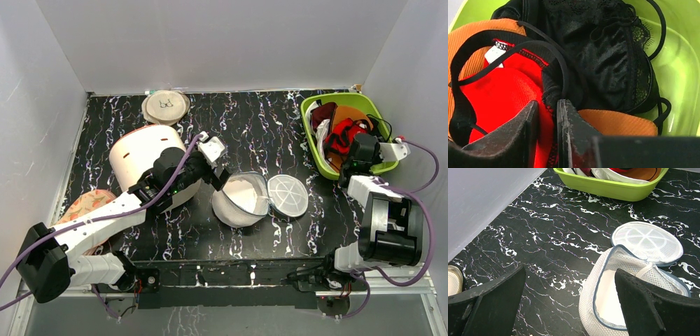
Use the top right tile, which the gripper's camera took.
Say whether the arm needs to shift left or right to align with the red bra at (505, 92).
My answer: left.
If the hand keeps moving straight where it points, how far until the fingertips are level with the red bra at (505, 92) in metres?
0.022 metres or so.
